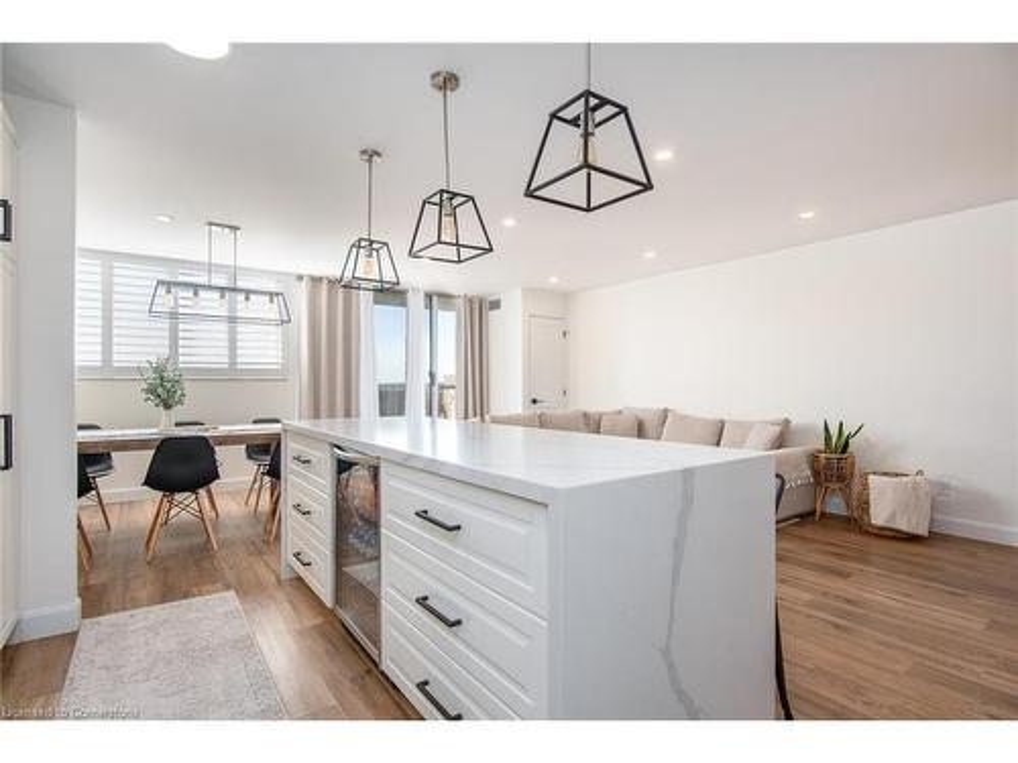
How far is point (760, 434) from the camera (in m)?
4.262
